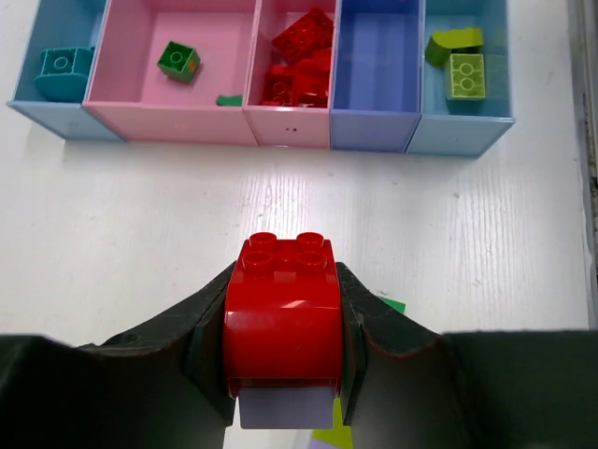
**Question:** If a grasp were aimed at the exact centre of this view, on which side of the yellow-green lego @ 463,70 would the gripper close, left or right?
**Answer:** left

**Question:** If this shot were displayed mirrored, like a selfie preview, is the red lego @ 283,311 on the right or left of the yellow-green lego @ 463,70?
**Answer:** right

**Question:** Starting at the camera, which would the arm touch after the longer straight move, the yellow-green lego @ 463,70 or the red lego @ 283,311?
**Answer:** the yellow-green lego

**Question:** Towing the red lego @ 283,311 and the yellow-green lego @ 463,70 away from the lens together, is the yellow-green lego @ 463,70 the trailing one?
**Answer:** no

